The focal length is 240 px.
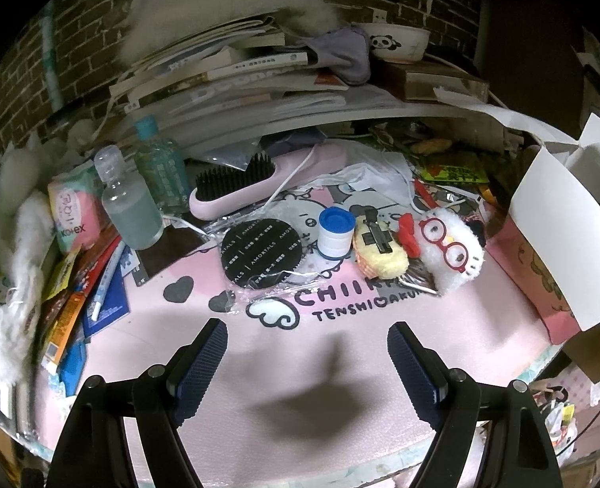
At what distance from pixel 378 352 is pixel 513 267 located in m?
0.18

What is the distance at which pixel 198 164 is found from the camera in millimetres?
232

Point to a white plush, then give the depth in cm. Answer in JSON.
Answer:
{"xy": [451, 246], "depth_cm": 15.7}

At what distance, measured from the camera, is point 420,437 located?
4.15 inches

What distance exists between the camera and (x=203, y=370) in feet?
0.27

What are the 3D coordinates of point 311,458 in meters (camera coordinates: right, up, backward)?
(0.006, -0.127, -0.103)

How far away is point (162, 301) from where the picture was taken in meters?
0.17

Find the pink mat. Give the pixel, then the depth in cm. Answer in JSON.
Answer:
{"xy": [463, 326], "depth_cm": 15.7}

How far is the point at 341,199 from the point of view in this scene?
261 millimetres

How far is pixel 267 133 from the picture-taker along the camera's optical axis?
0.802 feet

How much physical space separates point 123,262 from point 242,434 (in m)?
0.19

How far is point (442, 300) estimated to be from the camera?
17.4 centimetres

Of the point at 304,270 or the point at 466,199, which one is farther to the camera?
the point at 466,199

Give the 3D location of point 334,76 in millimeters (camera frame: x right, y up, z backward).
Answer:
(45, 231, -275)

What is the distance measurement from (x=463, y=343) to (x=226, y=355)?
178 mm

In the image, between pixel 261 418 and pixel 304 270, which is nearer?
pixel 261 418

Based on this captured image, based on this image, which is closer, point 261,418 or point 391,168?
point 261,418

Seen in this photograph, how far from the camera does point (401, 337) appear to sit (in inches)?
3.57

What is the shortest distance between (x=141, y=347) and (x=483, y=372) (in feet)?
0.87
